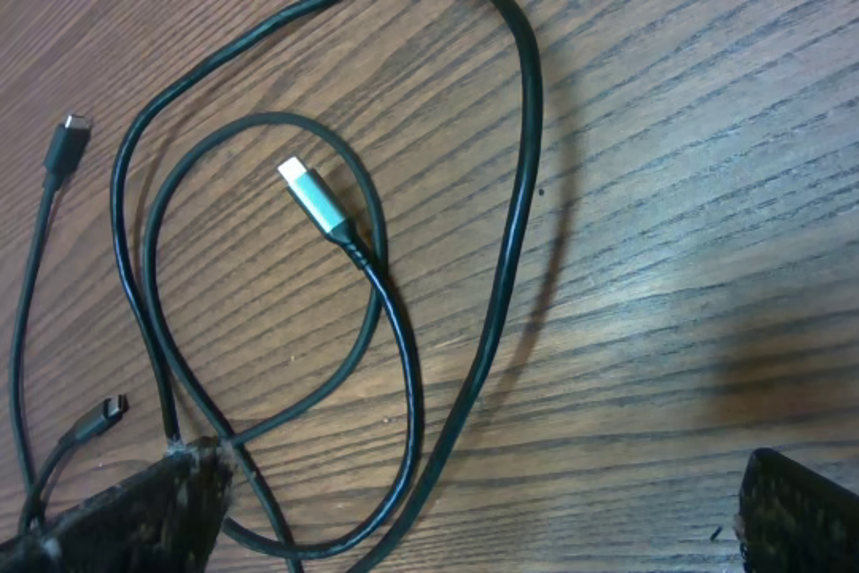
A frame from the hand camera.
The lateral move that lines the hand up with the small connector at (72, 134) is 20.3 centimeters left.
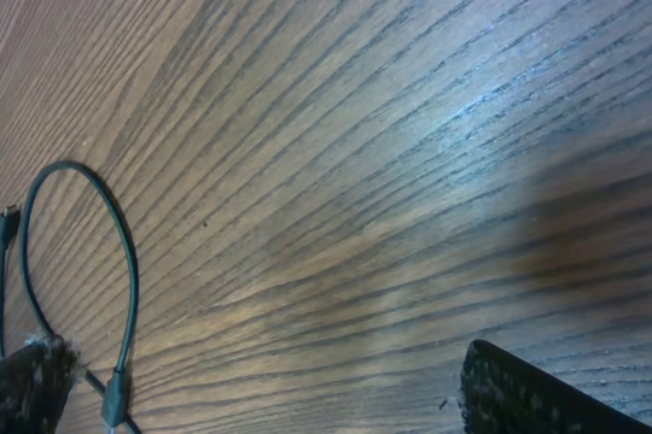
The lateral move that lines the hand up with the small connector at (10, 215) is 19.0 centimeters left.
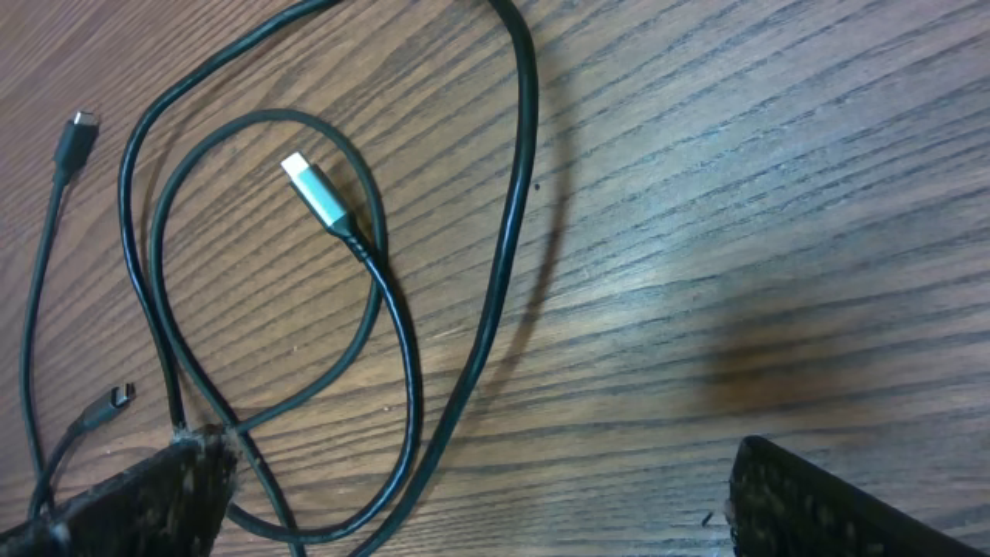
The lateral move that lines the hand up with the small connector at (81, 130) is 20.3 centimeters left.
